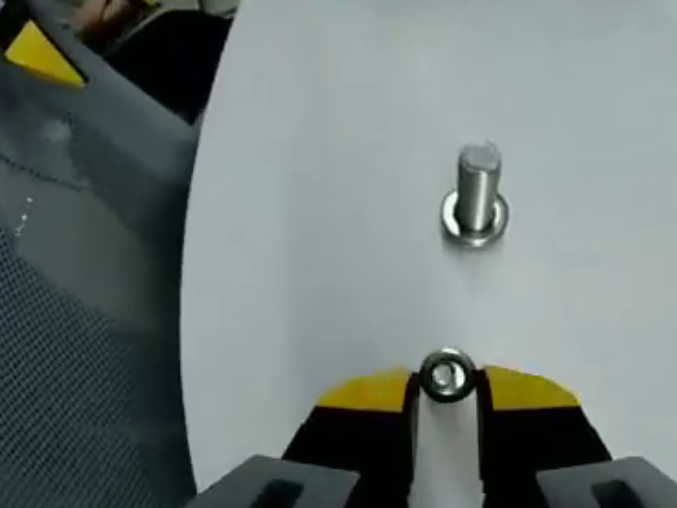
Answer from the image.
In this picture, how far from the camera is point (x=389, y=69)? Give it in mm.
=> 290 mm
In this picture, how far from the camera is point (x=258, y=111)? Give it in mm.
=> 304 mm
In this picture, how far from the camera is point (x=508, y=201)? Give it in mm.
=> 215 mm
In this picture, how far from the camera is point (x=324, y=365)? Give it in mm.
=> 204 mm
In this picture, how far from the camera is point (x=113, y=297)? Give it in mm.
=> 248 mm
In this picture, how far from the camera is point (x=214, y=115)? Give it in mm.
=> 317 mm
